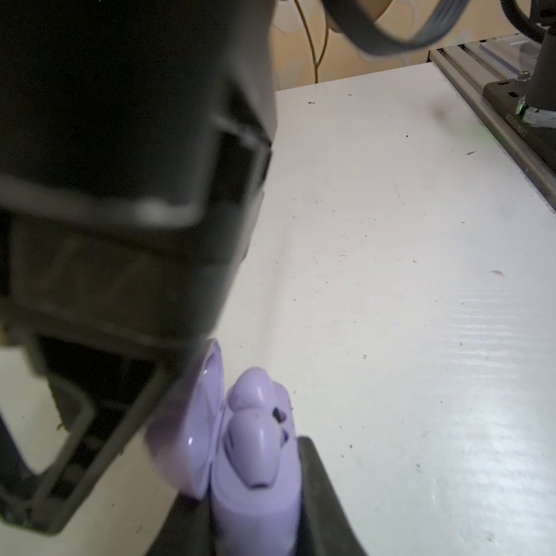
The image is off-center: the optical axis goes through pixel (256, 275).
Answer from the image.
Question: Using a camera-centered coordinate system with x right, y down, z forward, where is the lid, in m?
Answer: (-0.016, 0.030, 0.068)

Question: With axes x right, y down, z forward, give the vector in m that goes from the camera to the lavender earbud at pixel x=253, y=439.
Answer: (-0.001, 0.035, 0.071)

